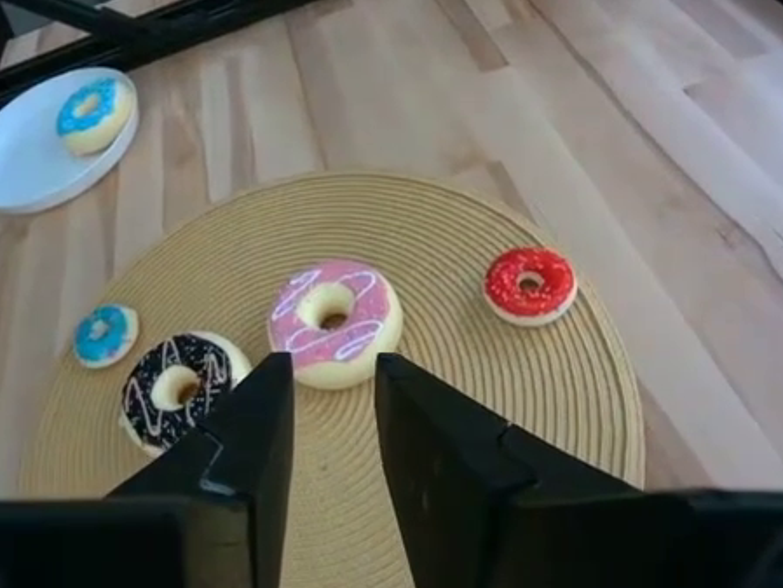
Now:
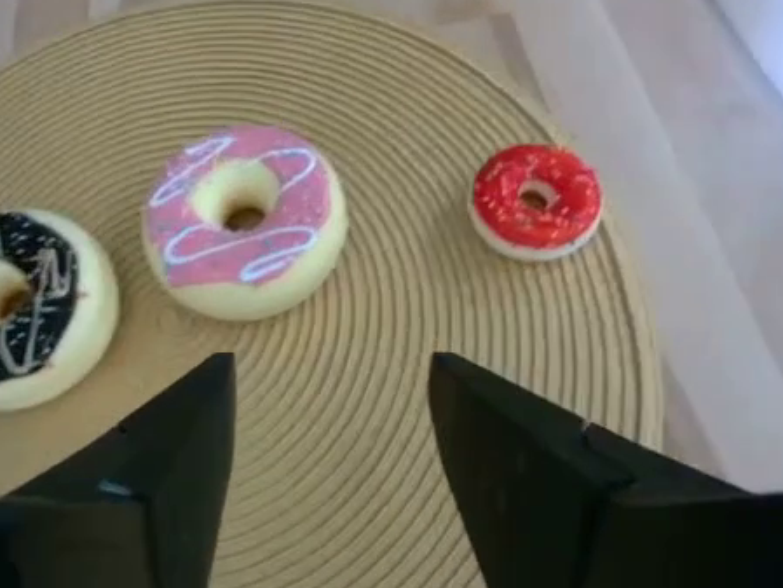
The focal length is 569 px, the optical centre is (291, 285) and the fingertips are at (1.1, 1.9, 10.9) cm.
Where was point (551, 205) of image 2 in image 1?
[540, 287]
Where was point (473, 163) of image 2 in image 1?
[486, 265]
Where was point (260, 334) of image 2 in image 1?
[353, 397]
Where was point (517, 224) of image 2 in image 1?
[516, 301]
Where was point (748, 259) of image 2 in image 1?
[697, 309]
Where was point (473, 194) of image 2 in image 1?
[485, 286]
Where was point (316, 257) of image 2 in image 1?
[384, 338]
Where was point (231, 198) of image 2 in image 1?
[323, 309]
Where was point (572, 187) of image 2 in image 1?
[552, 272]
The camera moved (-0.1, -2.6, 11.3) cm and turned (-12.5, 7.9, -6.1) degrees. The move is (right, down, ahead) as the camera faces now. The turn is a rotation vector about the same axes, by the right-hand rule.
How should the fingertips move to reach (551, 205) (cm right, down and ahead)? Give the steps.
Same point in image 1: (540, 287)
Lens distortion: small
Corrected for the turn = (540, 287) rotated by (12.5, -7.9, 6.1) degrees = (460, 186)
Disparity in x = 460 − 551 = -91 px
Pixels from centre = 460 − 291 = 169 px
Depth = (focal length × move right − pixels from centre × move ahead) ÷ disparity = (569 × (-0.1) − 169 × 11.3) ÷ (-91) = (-56.9 − 1909.7) ÷ (-91) = -1966.6 ÷ (-91) = 21.6 cm
Right of the camera = (x − centre x) × depth ÷ focal length = (551 − 291) × 21.6 ÷ 569 = 9.9 cm
Down from the camera = (y − centre y) × depth ÷ focal length = (205 − 285) × 21.6 ÷ 569 = -3.0 cm
From the fingertips = (right, down, depth) − fingertips = (9.9, -3.0, 21.6) − (1.1, 1.9, 10.9) = (8.8, -4.9, 10.7) cm
Between the fingers? no
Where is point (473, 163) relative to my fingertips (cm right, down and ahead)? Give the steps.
Same point in image 1: (486, 265)
Lens distortion: small
Corrected for the turn = (486, 265) rotated by (12.5, -7.9, 6.1) degrees = (413, 158)
Disparity in x = 413 − 473 = -60 px
Pixels from centre = 413 − 291 = 122 px
Depth = (focal length × move right − pixels from centre × move ahead) ÷ disparity = (569 × (-0.1) − 122 × 11.3) ÷ (-60) = (-56.9 − 1378.6) ÷ (-60) = -1435.5 ÷ (-60) = 23.9 cm
Right of the camera = (x − centre x) × depth ÷ focal length = (473 − 291) × 23.9 ÷ 569 = 7.6 cm
Down from the camera = (y − centre y) × depth ÷ focal length = (163 − 285) × 23.9 ÷ 569 = -5.1 cm
From the fingertips = (right, down, depth) − fingertips = (7.6, -5.1, 23.9) − (1.1, 1.9, 10.9) = (6.5, -7.0, 13.0) cm
Between the fingers? no
